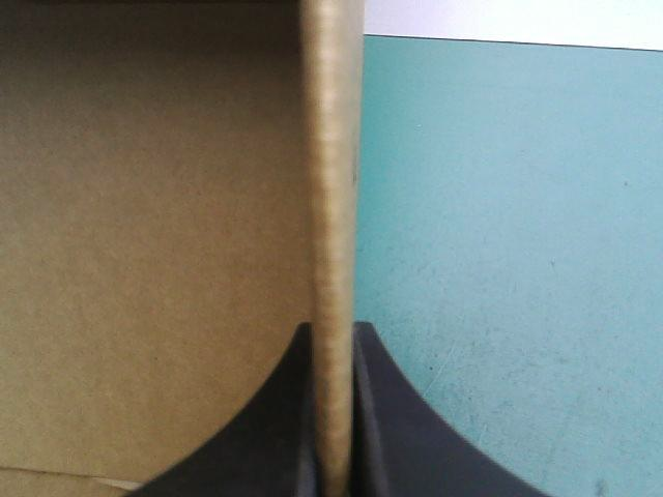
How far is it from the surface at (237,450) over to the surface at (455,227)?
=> roughly 13.9 inches
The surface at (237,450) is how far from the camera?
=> The depth is 2.7 inches.
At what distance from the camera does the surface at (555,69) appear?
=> 17.9 inches from the camera.
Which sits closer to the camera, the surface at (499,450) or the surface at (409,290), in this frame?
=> The surface at (499,450) sits closer.
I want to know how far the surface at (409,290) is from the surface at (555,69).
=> roughly 9.5 inches
